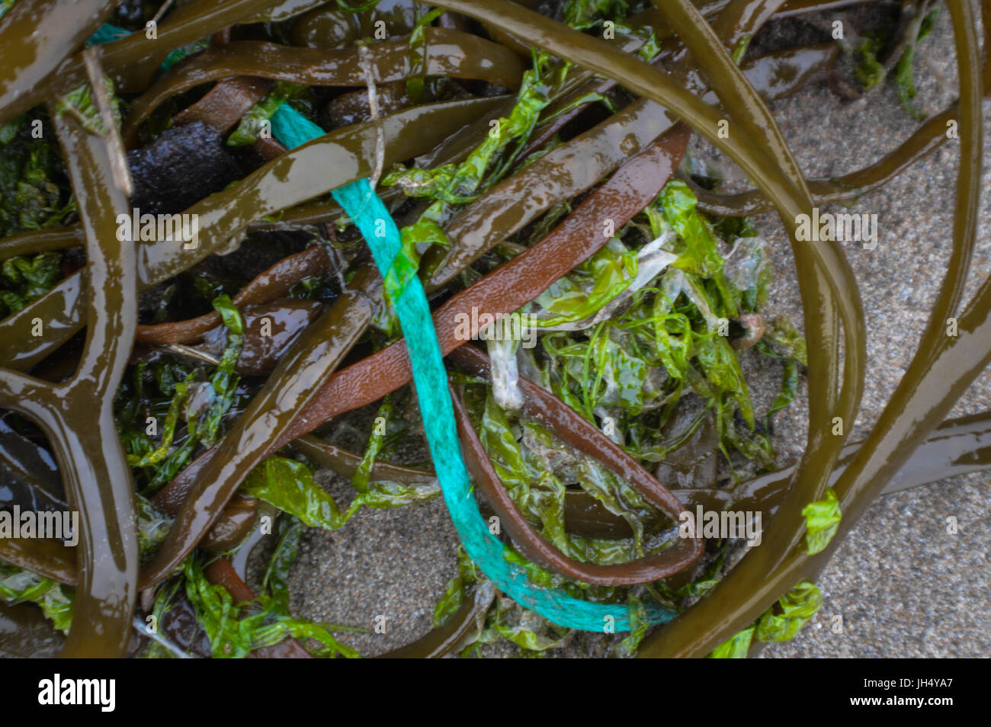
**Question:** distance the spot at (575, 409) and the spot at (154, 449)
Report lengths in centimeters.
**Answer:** I'd say 16.5 centimetres.

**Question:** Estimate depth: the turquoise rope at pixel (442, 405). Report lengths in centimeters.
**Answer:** About 29.1 centimetres.

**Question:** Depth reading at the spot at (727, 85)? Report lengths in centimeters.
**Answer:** About 28.8 centimetres from the camera.

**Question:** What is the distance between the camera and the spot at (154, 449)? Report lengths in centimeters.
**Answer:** 31.1 centimetres.

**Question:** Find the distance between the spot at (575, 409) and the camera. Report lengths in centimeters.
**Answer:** 31.7 centimetres, roughly.

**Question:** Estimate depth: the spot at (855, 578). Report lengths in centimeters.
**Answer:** Its depth is about 33.4 centimetres.

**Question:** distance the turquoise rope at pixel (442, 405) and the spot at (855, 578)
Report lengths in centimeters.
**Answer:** They're about 19.0 centimetres apart.

